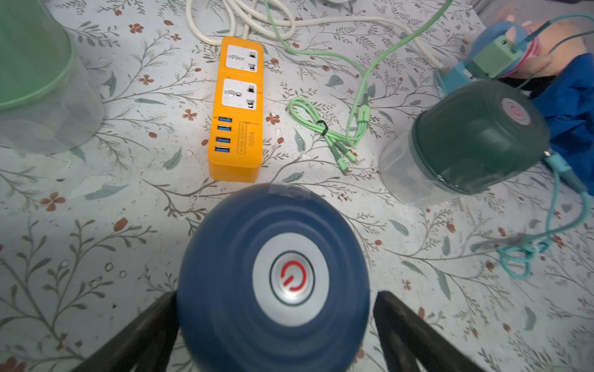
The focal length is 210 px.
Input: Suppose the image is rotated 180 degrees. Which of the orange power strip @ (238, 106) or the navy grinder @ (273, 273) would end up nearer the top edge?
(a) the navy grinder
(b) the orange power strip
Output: a
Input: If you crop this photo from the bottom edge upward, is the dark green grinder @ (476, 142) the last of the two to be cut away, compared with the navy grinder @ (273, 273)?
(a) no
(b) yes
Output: b
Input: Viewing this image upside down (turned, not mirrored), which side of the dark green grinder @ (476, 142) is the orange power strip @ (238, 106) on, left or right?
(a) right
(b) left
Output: a
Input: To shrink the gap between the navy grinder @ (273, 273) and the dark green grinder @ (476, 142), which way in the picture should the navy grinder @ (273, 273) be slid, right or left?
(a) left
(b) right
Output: b
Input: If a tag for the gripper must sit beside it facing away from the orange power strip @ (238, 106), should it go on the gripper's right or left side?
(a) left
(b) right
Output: b
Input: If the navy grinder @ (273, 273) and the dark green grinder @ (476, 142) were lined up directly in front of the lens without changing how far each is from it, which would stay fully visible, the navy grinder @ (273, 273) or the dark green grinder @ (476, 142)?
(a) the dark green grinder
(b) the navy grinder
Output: b
